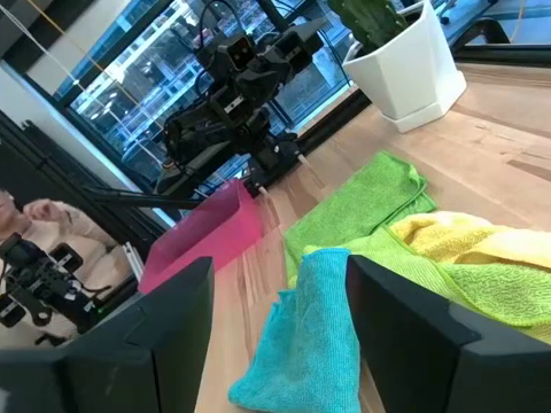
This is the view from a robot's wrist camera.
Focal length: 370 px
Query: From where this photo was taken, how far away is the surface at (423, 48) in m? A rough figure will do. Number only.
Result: 0.5
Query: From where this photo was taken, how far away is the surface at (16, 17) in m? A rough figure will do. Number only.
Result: 2.2
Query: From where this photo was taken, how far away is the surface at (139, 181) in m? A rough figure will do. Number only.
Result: 2.5
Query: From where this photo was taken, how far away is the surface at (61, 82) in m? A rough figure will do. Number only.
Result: 2.4
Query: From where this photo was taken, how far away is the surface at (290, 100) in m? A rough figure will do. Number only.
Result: 2.7
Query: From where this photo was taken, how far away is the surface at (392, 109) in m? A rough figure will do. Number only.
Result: 0.6
